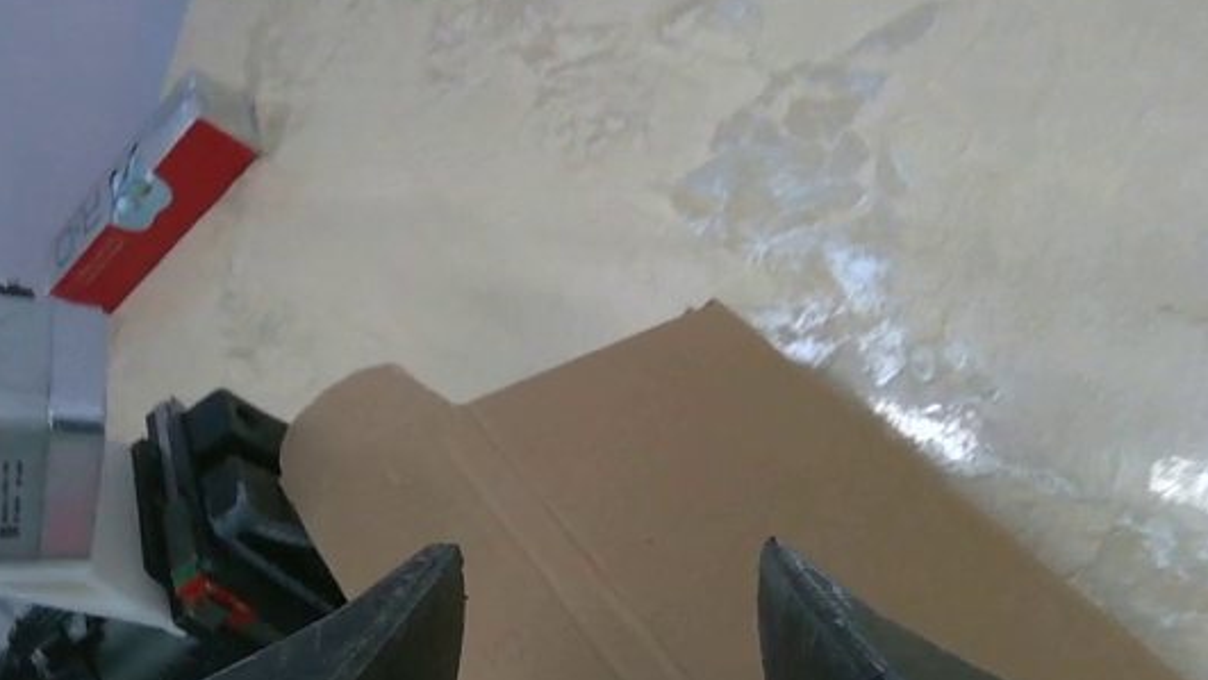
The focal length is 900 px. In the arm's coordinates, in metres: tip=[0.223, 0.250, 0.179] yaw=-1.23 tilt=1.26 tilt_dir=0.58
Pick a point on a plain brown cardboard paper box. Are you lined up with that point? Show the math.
Plain brown cardboard paper box: pixel (608, 492)
Spot straight below the gripper: (920, 639)
Error right in the image ≈ -0.043 m
Error up in the image ≈ 0.031 m
Image right, in the arm's axes = (cos(yaw), sin(yaw)) = (cos(-1.23), sin(-1.23)) = (0.334, -0.942)
Image up, in the arm's axes = (-sin(yaw), cos(yaw)) = (0.942, 0.334)
Move = error right × image right + error up × image up = -0.043 × (0.334, -0.942) + 0.031 × (0.942, 0.334) = (0.015, 0.051) m
New position = tip + move = (0.223, 0.250) + (0.015, 0.051) = (0.238, 0.301) m
Length of the move = √(0.015² + 0.051²) = 0.053 m
Lined up (within 0.02 m)? 0.053 ≥ 0.02, so no
